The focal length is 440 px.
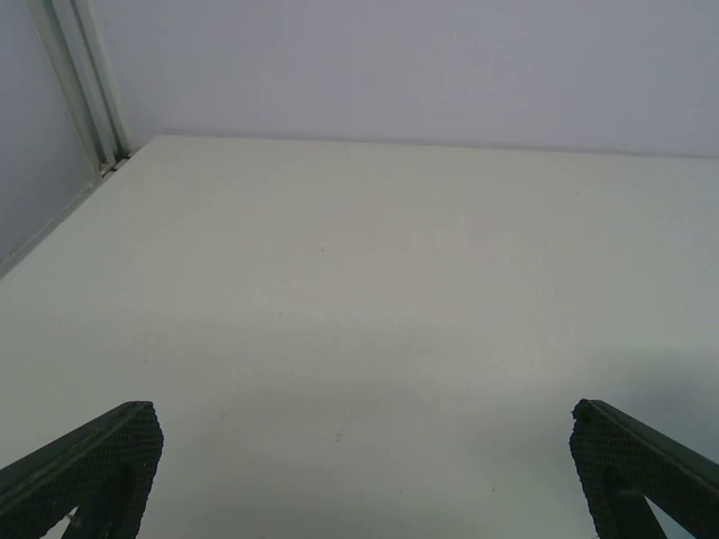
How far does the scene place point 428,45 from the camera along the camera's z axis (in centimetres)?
40.4

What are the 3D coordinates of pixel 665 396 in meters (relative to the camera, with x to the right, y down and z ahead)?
(0.155, 0.062, 0.219)

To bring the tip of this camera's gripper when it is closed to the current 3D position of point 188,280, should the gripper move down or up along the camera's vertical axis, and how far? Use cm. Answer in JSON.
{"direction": "up", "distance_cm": 3.0}

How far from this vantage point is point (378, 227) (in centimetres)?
33.3

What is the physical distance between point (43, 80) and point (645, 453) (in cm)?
50.5

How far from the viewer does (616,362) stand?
0.236m

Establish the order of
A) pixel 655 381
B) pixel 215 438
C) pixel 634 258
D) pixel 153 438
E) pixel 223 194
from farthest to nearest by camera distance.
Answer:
pixel 223 194
pixel 634 258
pixel 655 381
pixel 215 438
pixel 153 438

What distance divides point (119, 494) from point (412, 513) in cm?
12.4

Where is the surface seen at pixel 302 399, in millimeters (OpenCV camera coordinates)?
(-27, 61, 214)

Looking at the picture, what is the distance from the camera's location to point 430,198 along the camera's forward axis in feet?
1.215

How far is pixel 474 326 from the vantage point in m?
0.255

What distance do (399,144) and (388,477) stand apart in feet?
1.147

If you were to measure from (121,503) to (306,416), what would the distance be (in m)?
0.127

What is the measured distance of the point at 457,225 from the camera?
33.8cm

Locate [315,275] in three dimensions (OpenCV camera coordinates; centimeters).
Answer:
(-2.8, 0.1, 28.7)

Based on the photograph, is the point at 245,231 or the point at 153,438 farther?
the point at 245,231

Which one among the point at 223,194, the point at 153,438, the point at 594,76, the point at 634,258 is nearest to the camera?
the point at 153,438

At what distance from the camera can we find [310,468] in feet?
0.613

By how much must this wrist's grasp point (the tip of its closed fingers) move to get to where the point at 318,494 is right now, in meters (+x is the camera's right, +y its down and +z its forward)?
(-0.017, 0.055, 0.083)

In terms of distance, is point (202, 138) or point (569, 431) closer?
point (569, 431)

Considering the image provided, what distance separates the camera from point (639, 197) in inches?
15.00

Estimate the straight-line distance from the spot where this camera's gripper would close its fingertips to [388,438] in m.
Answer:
0.112

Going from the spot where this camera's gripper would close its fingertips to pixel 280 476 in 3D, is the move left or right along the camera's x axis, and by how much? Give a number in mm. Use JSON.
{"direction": "left", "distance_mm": 33}

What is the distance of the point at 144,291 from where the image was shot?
0.272 m

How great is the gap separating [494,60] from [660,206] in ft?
0.642

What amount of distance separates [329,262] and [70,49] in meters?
0.339

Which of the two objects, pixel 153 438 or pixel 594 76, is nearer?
pixel 153 438
